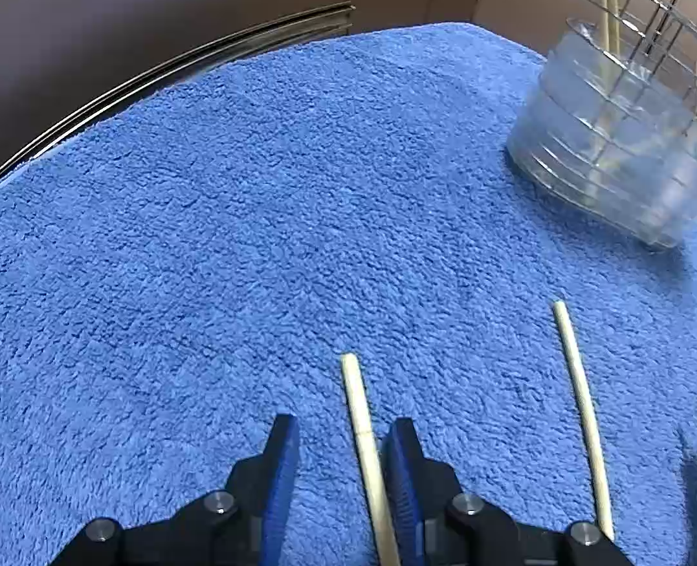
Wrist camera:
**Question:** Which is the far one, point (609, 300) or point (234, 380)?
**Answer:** Of point (609, 300) and point (234, 380), the one sitting further away is point (609, 300).

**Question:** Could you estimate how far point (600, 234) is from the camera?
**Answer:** Measured from the camera, point (600, 234) is 19.6 cm away.

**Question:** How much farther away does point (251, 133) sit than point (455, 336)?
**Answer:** Relative to point (455, 336), point (251, 133) is further back by 4.9 cm.

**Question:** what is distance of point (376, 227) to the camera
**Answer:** The depth at point (376, 227) is 16.8 cm.

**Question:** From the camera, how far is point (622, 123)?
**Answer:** The distance between the lens and point (622, 123) is 14.6 cm.

